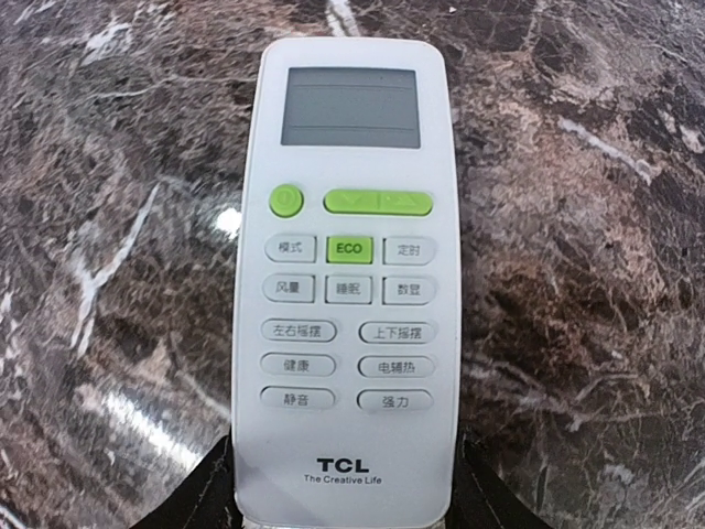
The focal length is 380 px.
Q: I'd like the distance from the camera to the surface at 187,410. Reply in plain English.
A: About 10.9 cm.
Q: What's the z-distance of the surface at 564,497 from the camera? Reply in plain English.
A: Its depth is about 9.3 cm.
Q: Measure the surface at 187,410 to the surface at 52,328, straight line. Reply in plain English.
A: Close to 6.9 cm.
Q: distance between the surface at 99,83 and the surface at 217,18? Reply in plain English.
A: Around 5.9 cm, point to point.
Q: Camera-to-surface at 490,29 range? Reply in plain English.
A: 11.3 cm from the camera.
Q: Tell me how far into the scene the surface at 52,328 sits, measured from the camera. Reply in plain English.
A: Maybe 11.8 cm.
